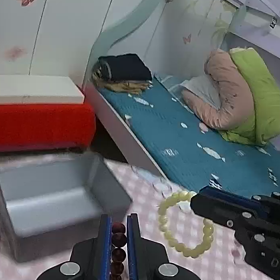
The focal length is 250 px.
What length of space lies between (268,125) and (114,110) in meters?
0.974

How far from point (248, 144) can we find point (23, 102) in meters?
1.425

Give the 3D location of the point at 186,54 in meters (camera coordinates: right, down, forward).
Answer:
(0.396, -0.712, 1.961)

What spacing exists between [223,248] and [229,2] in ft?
6.882

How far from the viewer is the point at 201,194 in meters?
0.189

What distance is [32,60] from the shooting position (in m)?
1.392

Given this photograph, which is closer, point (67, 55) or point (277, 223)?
point (277, 223)

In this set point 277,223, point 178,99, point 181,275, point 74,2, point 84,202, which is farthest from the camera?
point 178,99

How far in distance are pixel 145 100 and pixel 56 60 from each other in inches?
24.67

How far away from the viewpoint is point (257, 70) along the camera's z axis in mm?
1477

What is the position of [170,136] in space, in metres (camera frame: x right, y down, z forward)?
(0.155, -0.019, 1.261)

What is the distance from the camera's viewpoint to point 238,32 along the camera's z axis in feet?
6.441

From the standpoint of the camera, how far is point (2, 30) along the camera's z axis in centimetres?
117.4

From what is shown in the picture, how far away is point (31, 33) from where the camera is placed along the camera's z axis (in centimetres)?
128.7

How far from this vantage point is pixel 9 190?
0.919 ft

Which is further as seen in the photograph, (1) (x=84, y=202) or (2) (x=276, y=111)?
(2) (x=276, y=111)

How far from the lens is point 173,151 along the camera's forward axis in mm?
1141
